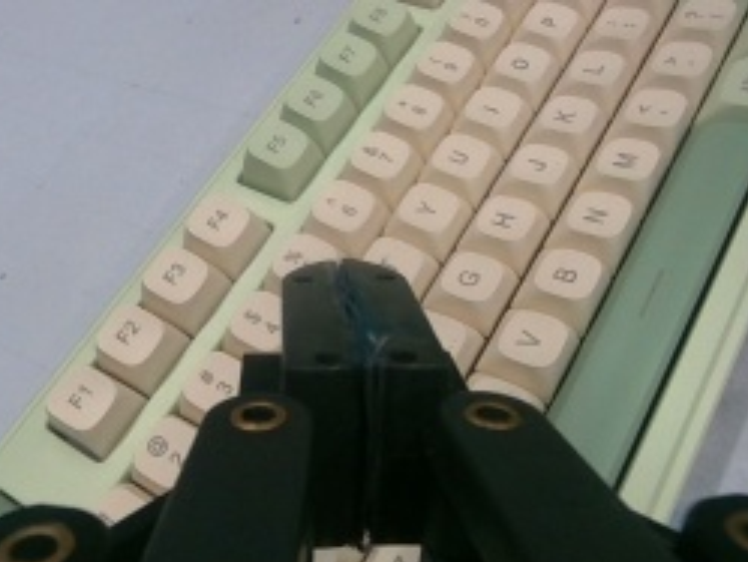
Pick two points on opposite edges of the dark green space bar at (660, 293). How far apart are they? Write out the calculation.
Physical span ≈ 1.7 cm
Opposite edges: (621, 275), (694, 309)
Span in pixels = sqrt((694 - 621)^2 + (309 - 275)^2) = 81 px
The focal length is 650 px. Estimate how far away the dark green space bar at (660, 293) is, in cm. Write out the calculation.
Depth = focal length * physical span / span in pixels = 650 * 1.7 / 81 = 13.6 cm
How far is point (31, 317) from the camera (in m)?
0.223
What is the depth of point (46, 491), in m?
0.154
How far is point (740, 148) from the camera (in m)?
0.156
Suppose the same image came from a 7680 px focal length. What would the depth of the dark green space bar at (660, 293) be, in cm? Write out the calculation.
Depth = focal length * physical span / span in pixels = 7680 * 1.7 / 81 = 161.2 cm
